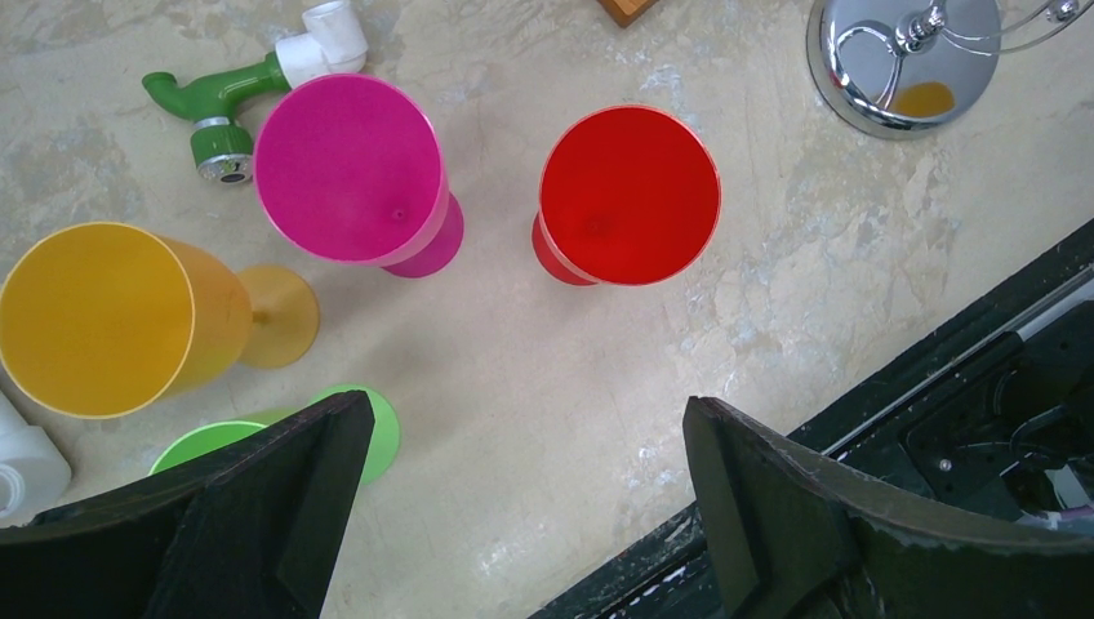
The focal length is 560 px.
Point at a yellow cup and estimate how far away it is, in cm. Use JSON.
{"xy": [130, 316], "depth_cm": 29.5}
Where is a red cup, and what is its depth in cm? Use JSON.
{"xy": [625, 226], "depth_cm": 34.5}
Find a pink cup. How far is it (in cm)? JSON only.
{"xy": [351, 179], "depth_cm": 31.1}
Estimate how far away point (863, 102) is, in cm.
41.6
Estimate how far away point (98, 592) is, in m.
0.059
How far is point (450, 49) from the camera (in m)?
0.409
